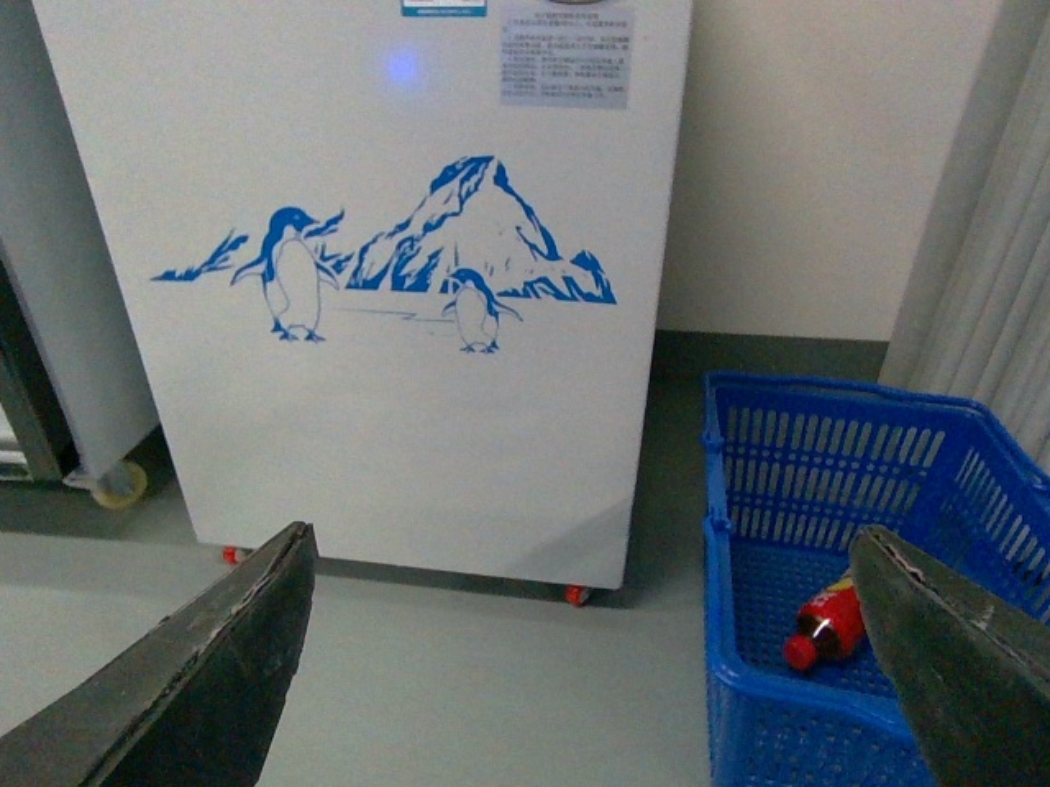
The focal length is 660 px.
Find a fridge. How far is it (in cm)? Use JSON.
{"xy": [384, 213], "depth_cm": 57.6}
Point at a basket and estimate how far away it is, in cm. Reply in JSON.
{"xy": [814, 459], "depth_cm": 83.8}
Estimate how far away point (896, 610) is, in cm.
8.9
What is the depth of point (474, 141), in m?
0.540
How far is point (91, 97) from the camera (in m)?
0.561
